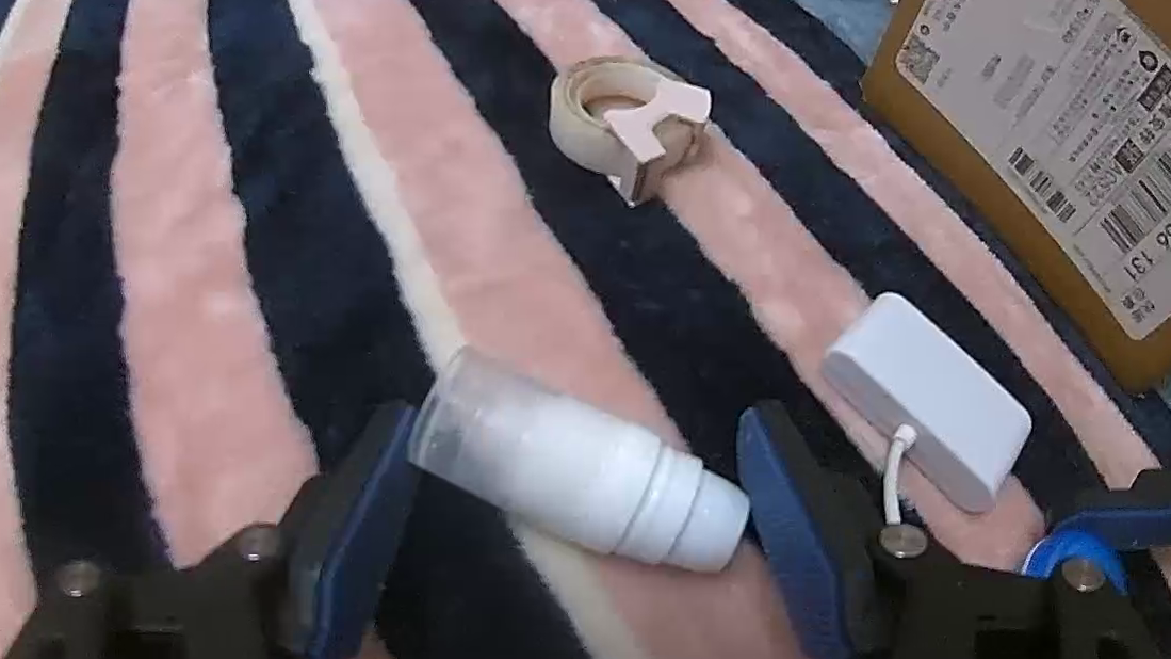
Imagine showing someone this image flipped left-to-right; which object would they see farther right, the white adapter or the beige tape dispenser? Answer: the beige tape dispenser
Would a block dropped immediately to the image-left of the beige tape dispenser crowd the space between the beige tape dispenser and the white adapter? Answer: no
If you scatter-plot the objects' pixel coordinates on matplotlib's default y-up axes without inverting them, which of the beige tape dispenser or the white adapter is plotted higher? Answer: the white adapter
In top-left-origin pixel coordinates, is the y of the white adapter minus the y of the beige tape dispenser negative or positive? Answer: positive
